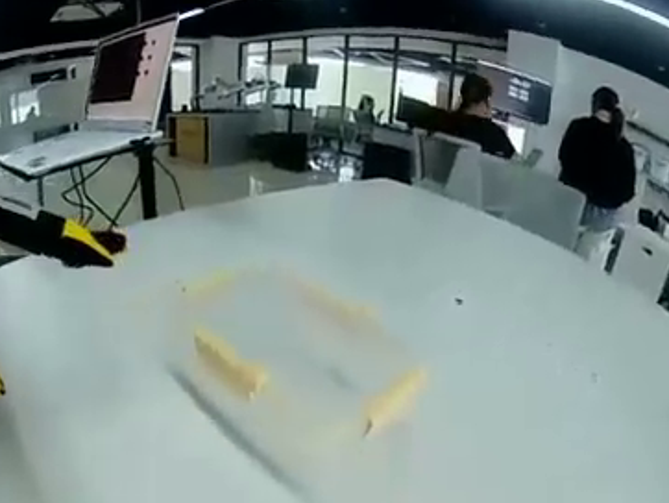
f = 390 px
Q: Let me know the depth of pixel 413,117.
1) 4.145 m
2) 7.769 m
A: 1)
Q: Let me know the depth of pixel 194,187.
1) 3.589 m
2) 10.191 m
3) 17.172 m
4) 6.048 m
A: 1)
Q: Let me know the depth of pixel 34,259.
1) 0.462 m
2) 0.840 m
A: 1)
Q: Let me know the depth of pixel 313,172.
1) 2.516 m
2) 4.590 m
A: 2)
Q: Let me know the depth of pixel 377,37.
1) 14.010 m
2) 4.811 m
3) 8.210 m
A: 2)
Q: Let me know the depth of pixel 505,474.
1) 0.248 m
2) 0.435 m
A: 1)
